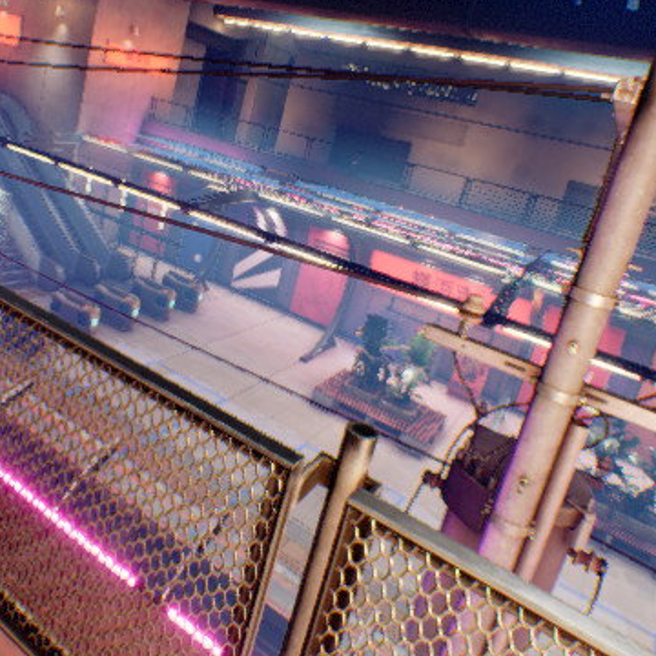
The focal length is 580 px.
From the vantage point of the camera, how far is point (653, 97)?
282 centimetres

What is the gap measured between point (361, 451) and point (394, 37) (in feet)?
100

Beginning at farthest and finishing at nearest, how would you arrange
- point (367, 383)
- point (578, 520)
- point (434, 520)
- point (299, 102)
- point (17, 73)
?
point (299, 102), point (17, 73), point (367, 383), point (434, 520), point (578, 520)

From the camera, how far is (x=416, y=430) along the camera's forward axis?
67.3ft

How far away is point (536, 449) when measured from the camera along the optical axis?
3.41 m

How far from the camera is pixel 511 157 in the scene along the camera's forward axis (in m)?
42.0

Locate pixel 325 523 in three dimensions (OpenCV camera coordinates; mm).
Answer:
(-21, 515, 1697)

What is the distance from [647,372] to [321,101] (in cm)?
4223

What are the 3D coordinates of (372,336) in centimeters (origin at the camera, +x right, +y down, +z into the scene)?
(142, 13, 2065)

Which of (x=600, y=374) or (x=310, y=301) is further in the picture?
(x=310, y=301)

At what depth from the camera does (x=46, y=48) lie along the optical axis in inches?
1037

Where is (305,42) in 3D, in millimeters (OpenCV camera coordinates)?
(-1937, -24218, 46390)

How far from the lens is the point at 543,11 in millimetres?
20504

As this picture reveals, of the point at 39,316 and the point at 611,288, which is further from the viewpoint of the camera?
the point at 611,288

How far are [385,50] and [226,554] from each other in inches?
1632

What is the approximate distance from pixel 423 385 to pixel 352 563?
23.7 meters

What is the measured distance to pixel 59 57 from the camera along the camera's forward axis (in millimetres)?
26084

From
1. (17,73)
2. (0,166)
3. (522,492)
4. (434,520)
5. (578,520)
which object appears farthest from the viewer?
(17,73)

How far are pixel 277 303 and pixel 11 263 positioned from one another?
39.8ft

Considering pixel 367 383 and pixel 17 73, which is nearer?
pixel 367 383

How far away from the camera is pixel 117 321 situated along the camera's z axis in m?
21.5

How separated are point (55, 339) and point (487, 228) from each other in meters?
23.4

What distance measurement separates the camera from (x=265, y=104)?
167ft
